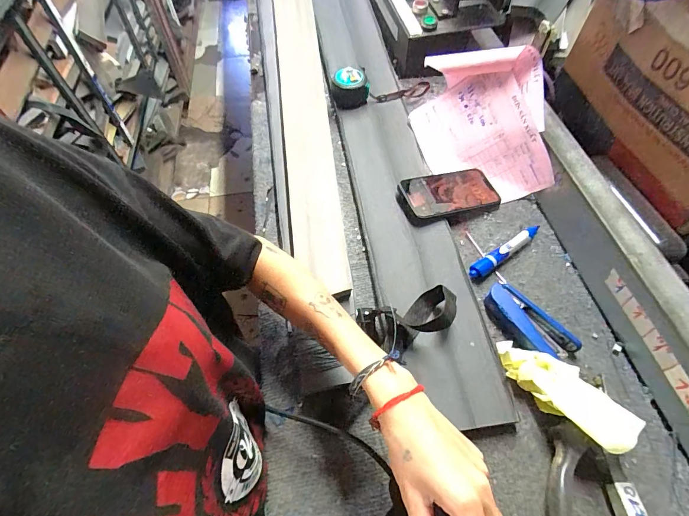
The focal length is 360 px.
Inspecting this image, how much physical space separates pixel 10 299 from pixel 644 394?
54.4 cm

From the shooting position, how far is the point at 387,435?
0.890 ft

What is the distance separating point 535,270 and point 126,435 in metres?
0.468

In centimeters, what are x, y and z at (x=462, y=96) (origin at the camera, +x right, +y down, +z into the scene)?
(17.7, -24.1, 53.7)

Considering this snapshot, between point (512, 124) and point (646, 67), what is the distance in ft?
0.488

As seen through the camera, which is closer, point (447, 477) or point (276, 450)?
point (447, 477)

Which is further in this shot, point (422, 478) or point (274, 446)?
point (274, 446)

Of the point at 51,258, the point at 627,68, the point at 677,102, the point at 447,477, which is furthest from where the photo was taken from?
the point at 627,68

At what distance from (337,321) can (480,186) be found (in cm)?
33.2

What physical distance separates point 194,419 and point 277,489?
0.576 ft

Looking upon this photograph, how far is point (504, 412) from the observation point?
1.198ft

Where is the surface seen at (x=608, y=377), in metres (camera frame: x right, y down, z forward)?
(0.295, 0.134, 0.401)

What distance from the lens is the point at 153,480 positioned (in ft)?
0.667

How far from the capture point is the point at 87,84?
3.579 feet

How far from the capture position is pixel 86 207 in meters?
0.225

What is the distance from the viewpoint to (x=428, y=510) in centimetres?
24.7

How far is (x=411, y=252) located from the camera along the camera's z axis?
0.469 meters

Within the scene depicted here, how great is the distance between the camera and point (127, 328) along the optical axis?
0.207m

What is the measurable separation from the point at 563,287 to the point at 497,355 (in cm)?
14.0

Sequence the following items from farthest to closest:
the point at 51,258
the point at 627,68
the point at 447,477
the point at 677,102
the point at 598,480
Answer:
the point at 627,68, the point at 677,102, the point at 598,480, the point at 447,477, the point at 51,258

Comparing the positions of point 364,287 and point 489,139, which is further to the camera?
point 489,139

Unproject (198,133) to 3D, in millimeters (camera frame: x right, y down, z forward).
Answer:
(-819, -703, 2023)

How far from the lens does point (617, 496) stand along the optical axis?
33.2 cm
